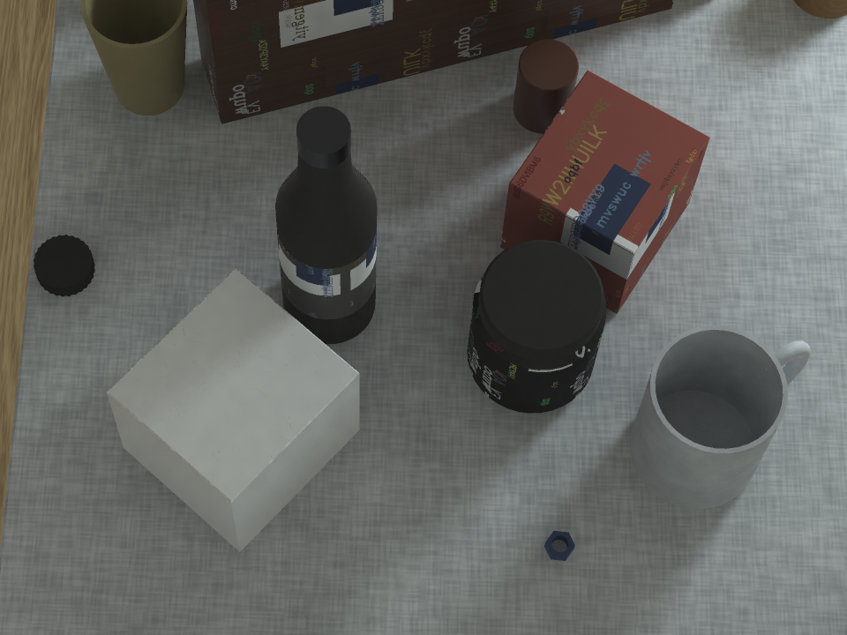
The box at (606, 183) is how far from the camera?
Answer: About 130 cm
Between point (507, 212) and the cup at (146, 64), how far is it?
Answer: About 25 cm
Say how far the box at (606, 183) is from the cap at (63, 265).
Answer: About 35 cm
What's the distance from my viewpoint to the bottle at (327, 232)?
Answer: About 121 cm
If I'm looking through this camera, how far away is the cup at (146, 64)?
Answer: About 134 cm
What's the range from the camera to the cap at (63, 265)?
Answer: About 135 cm
